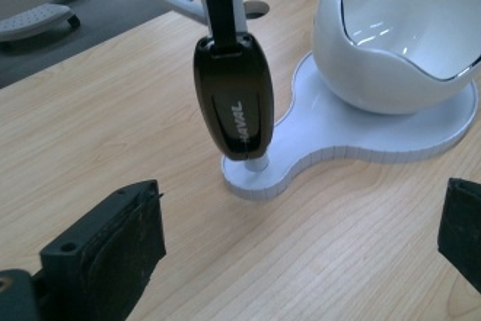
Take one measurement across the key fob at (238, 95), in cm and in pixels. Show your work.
Physical size ~ 3.9 cm
Opposite edges: (199, 102), (271, 90)
Size in the image = sqrt((271 - 199)**2 + (102 - 90)**2) = 73 px
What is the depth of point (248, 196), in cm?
24.8
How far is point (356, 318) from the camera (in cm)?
19.7
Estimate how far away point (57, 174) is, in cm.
28.4
